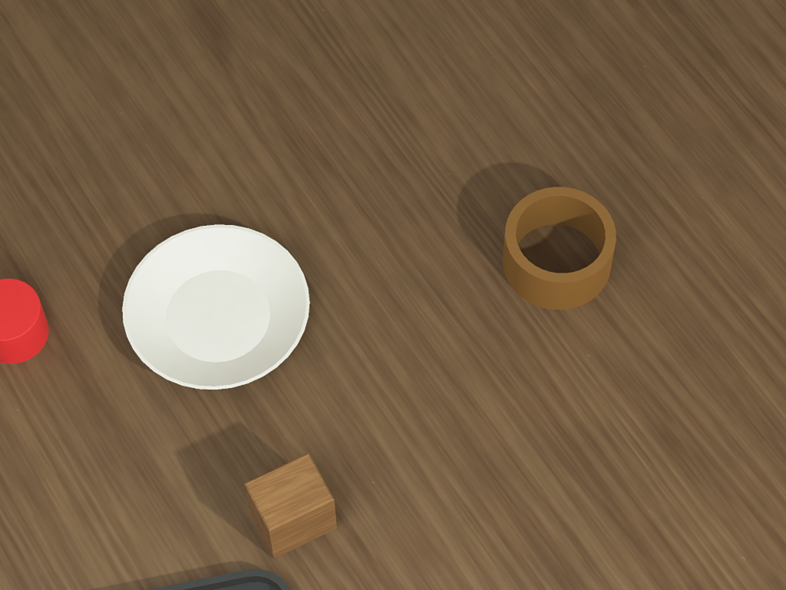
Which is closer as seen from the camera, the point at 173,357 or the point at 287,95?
the point at 173,357

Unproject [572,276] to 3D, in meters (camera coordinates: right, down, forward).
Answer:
(0.150, -0.015, 1.602)

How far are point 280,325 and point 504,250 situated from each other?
20.2cm

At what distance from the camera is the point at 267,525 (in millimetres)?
1483

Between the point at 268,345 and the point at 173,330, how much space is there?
0.275 ft

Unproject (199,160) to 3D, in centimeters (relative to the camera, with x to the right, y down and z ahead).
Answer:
(-17.4, -12.1, 171.8)

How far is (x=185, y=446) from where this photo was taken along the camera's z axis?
158.4 cm

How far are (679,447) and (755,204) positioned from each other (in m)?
0.248

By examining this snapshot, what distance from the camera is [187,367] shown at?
5.270 ft

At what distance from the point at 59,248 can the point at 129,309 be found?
0.102 m

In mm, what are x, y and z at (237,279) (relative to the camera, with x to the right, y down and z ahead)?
(-134, -14, 1654)

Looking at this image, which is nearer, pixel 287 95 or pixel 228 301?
pixel 228 301

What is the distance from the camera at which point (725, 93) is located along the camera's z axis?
5.733ft

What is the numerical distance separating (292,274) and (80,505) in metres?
0.265

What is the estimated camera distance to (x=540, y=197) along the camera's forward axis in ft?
5.379

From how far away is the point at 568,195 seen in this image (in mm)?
1640

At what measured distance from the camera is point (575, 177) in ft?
5.596

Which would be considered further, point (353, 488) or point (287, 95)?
point (287, 95)

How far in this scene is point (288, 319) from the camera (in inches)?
63.97

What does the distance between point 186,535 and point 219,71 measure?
1.493ft

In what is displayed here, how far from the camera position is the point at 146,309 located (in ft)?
5.350
